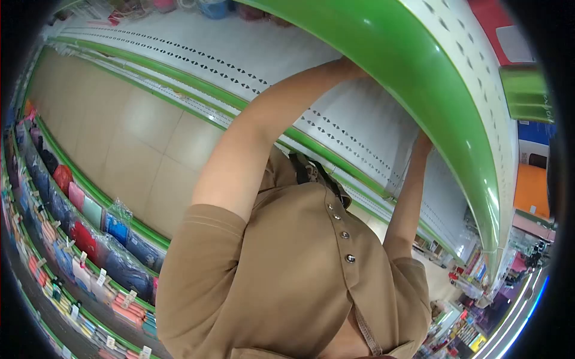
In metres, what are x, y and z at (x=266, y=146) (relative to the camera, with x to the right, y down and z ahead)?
(-0.017, -0.043, 0.239)

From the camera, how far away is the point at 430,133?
0.065m

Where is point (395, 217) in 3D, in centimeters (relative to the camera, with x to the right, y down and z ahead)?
(26.7, 8.7, 35.8)

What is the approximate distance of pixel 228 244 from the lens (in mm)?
148

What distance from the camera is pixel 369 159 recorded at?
388mm

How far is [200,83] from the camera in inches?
11.99

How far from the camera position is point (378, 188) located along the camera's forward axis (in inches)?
15.99

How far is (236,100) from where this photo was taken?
32.7 cm

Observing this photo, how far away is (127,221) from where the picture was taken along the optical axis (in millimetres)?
1042

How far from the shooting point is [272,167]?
0.409 meters

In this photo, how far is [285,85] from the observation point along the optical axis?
235mm

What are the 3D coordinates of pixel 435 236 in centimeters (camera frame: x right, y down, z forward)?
(60.9, 21.9, 49.8)
